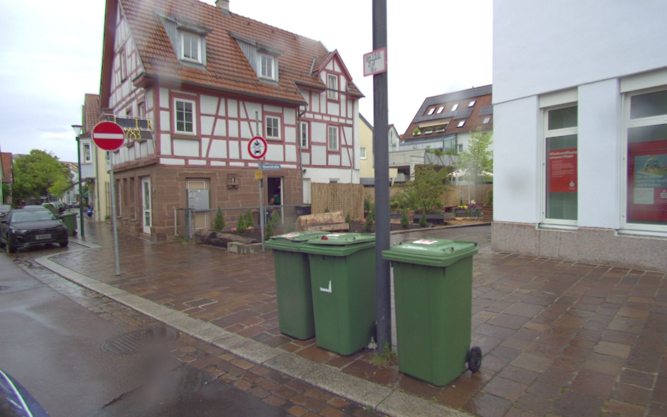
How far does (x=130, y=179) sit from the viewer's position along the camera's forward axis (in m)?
16.5

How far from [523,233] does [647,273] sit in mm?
2198

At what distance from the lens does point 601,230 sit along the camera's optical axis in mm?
7130

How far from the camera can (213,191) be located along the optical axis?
1486 centimetres

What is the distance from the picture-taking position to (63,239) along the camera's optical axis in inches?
550

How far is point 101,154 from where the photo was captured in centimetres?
2849

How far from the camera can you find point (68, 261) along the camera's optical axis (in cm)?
996

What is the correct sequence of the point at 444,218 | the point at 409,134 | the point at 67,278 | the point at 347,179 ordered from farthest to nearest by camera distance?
1. the point at 409,134
2. the point at 347,179
3. the point at 444,218
4. the point at 67,278

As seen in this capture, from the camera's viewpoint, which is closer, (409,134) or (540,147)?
(540,147)

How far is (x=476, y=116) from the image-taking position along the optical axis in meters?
44.9

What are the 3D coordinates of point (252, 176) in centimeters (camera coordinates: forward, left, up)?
(1606, 335, 128)

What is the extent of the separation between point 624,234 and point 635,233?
0.53 feet

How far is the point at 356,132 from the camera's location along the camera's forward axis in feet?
72.4

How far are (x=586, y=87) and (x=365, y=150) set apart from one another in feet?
96.5

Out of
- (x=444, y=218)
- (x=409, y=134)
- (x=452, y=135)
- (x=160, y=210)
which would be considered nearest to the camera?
(x=160, y=210)

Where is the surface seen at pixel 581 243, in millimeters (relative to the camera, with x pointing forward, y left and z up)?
(7410, -4638, -636)

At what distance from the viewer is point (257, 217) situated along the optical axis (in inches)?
616

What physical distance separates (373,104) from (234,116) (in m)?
13.1

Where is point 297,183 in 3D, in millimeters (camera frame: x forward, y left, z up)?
(17683, 1662, 1118)

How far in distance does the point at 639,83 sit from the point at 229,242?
9342 mm

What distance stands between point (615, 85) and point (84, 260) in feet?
40.6

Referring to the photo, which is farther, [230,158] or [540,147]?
[230,158]

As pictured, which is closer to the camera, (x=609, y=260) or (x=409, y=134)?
(x=609, y=260)
